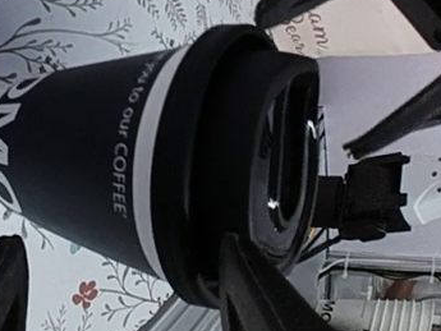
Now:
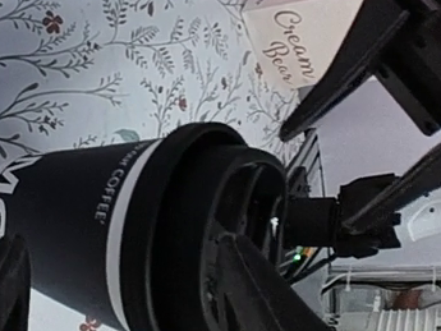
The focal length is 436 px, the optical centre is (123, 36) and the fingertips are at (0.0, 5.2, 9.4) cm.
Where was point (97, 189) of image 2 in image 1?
[117, 105]
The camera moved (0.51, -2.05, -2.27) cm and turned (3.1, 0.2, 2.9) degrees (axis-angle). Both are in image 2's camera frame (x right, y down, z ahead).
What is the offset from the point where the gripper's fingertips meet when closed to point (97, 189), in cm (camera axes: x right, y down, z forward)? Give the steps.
Same point in image 1: (117, 105)
Lens distortion: too large to triangulate
Depth ≈ 13.4 cm
Right of the camera ≈ -0.8 cm
Down from the camera ≈ 4.9 cm
From the fingertips = (right, down, depth) - fingertips = (-0.8, 4.9, 13.4) - (0.0, 5.2, 9.4) = (-0.8, -0.3, 4.0) cm
Between the fingers? no
